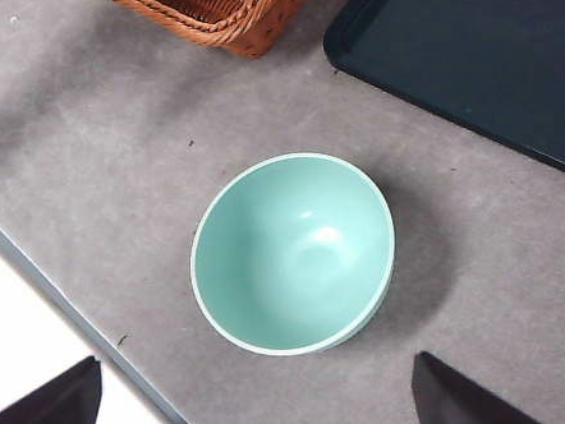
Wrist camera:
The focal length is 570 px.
| farther item, the point at <127, 166> vs the point at <122, 416> | the point at <127, 166> |
| the point at <297, 115> vs the point at <440, 244> nearer | the point at <440, 244> |
| measured depth of the bowl at <294, 253> | 15 inches |
| the point at <349, 310> camera range | 13 inches |
| the point at <86, 4> depth | 22 inches |
| camera-to-point at <485, 365> distance | 12 inches |
| line length the point at <297, 115> to the bowl at <294, 253> | 4 inches |
